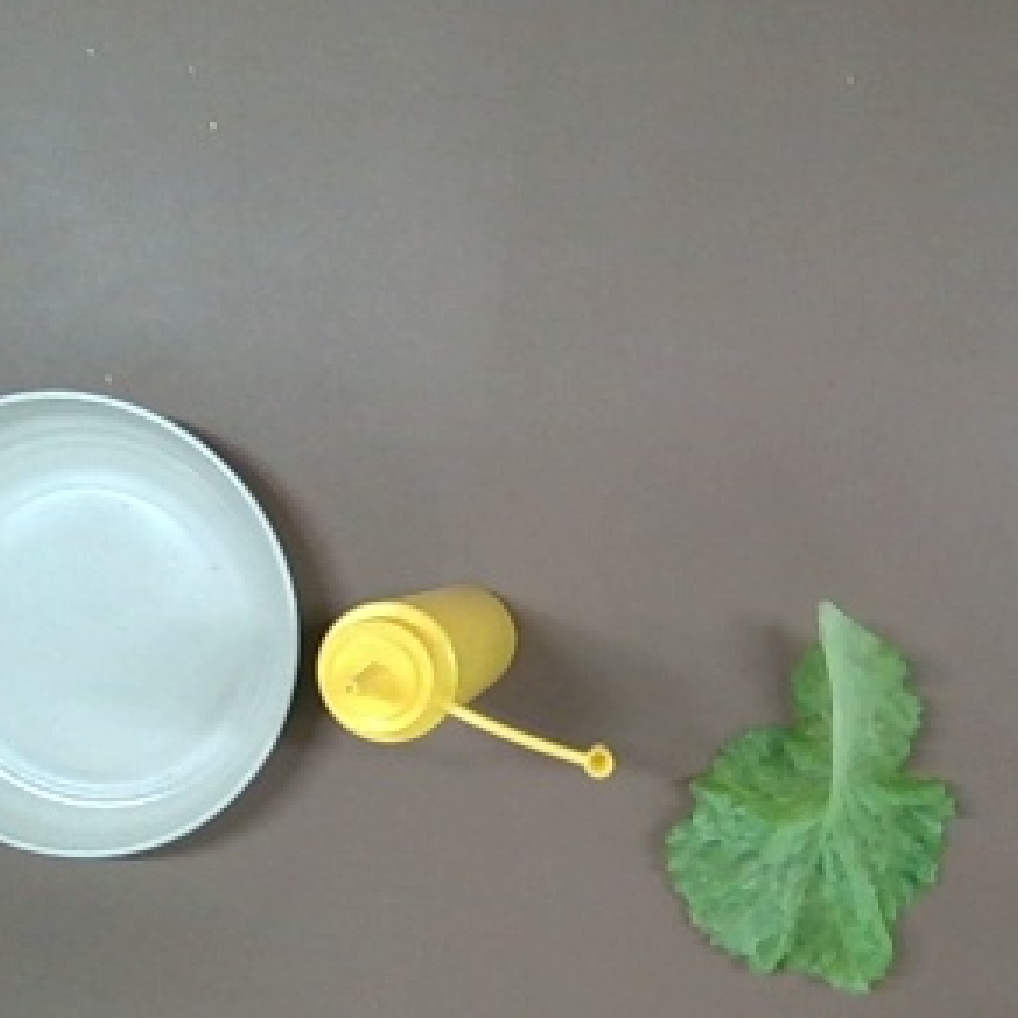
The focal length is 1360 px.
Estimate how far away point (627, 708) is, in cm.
59.5
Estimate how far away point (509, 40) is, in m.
0.557
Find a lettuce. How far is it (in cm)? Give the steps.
Pixel: (813, 827)
Endpoints: (736, 956), (915, 688)
Apparent size = sqrt((915 - 736)^2 + (956 - 688)^2) = 322 px
Physical size ≈ 14.2 cm
Distance from the camera = focal length * physical size / apparent size = 1360 * 14.2 / 322 = 60.0 cm
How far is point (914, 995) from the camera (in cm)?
60.9
